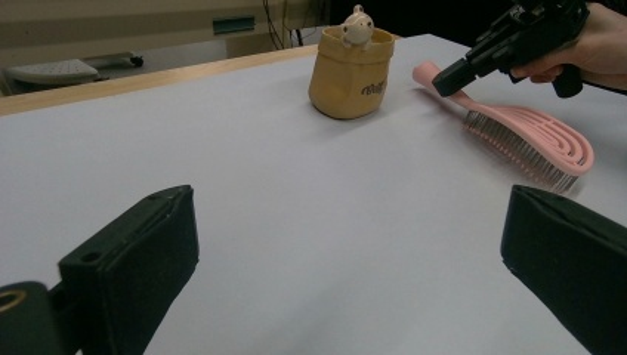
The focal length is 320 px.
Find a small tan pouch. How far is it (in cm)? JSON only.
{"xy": [349, 77], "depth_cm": 30.9}
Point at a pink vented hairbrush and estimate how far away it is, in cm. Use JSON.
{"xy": [540, 144], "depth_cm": 26.9}
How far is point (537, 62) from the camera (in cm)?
31.5
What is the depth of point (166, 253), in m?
0.073
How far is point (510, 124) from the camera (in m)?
0.291
